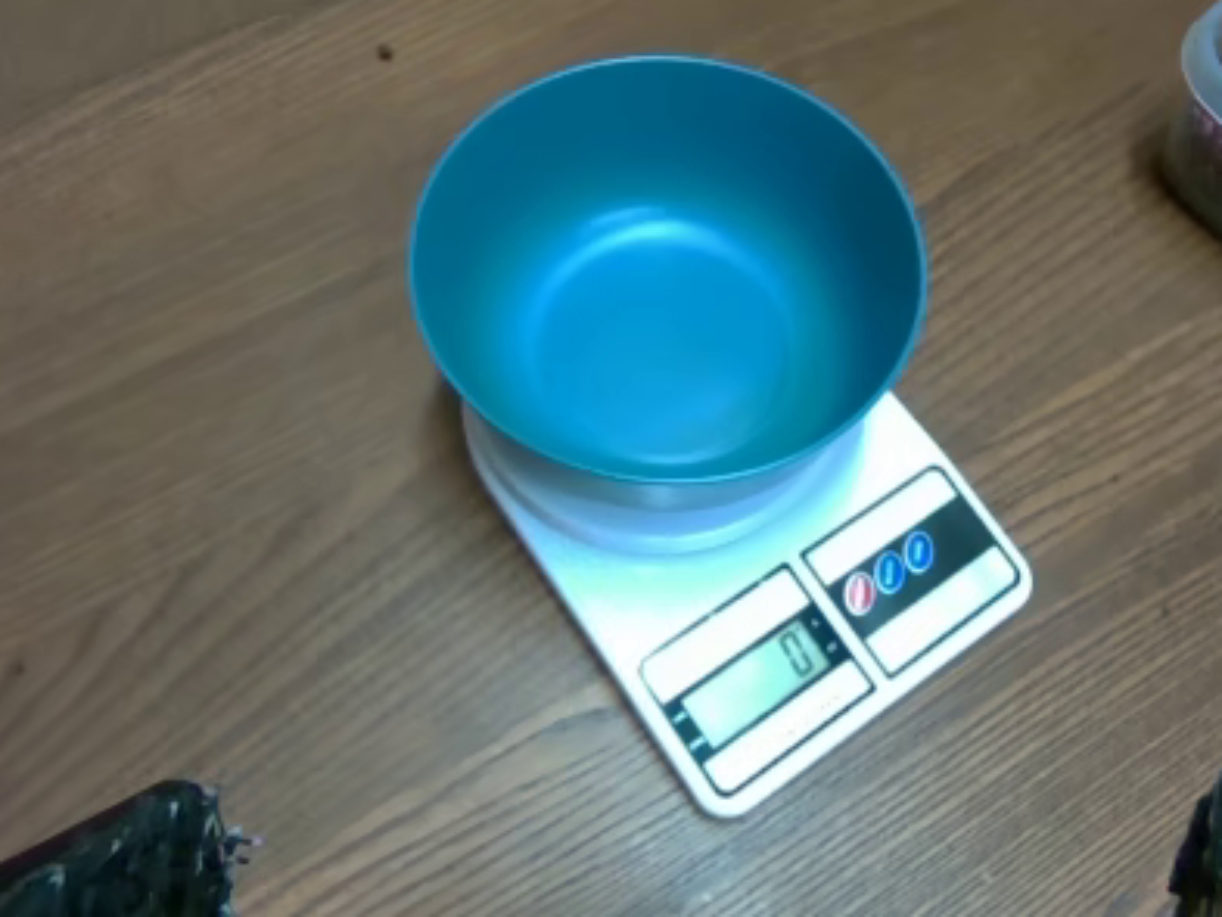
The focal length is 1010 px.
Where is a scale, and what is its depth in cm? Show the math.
Location: (772, 604)
Endpoints: (582, 627), (902, 406)
Span in pixels = √((902 − 582)² + (627 − 406)²) = 389 px
Physical span ≈ 15.0 cm
Distance = focal length × physical span ÷ span in pixels = 1010 × 15.0 ÷ 389 = 38.9 cm
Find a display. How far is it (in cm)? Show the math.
Location: (772, 669)
Endpoints: (698, 723), (816, 642)
Span in pixels = √((816 − 698)² + (723 − 642)²) = 143 px
Physical span ≈ 5.1 cm
Distance = focal length × physical span ÷ span in pixels = 1010 × 5.1 ÷ 143 = 36.0 cm
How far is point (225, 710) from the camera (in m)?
0.354
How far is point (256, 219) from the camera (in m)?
0.441
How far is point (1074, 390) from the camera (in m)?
0.436
